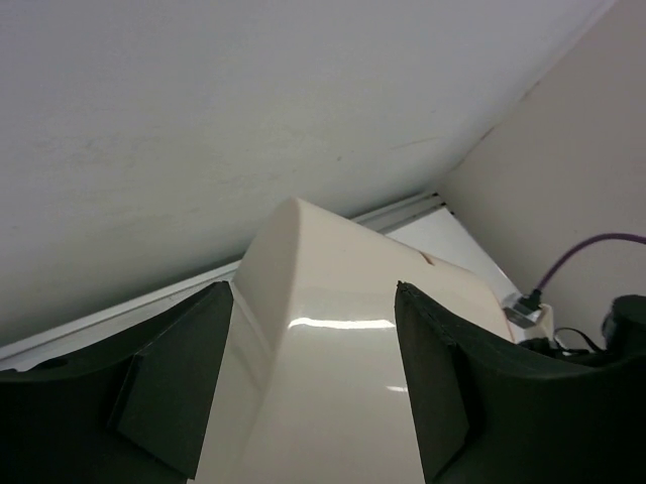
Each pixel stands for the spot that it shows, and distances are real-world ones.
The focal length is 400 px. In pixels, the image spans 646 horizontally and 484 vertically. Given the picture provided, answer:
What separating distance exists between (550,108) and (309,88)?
648 millimetres

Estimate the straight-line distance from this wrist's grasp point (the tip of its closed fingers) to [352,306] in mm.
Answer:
75

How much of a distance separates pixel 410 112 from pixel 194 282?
36.6 centimetres

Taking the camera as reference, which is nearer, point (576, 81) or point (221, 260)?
point (221, 260)

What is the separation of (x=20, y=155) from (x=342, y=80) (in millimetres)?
267

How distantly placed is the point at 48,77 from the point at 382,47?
28.0cm

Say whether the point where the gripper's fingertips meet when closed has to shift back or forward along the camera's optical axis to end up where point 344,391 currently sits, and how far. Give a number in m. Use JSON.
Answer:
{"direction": "forward", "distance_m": 0.050}

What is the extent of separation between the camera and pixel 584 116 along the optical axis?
2.481 feet

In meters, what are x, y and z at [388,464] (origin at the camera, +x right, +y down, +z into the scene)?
(0.032, 0.115, 0.204)

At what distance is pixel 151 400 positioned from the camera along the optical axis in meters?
0.09

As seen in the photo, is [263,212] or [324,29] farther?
[263,212]

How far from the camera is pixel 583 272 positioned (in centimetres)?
83.5

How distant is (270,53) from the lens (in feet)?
0.96

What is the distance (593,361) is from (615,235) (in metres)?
0.46

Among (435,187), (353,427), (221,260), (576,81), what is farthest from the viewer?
(435,187)

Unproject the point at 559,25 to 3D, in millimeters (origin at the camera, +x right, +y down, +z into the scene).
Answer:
(372, -347, 625)

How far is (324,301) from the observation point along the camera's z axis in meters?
0.21

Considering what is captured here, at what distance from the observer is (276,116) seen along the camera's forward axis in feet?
1.18

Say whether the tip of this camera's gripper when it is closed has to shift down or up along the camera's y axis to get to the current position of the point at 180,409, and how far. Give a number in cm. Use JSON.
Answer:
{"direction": "down", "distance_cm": 2.5}

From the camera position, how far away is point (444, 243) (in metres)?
0.81

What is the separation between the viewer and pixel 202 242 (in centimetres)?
46.9

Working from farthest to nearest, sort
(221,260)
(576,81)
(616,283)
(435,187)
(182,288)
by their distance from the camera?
1. (435,187)
2. (616,283)
3. (576,81)
4. (221,260)
5. (182,288)

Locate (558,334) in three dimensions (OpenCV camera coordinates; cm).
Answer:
(53.2, 21.1, 90.0)

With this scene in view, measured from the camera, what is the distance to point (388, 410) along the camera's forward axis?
0.20 metres

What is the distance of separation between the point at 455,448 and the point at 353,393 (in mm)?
124

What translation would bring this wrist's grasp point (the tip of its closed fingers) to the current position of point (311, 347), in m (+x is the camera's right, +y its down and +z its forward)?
(-0.001, 0.034, 0.049)
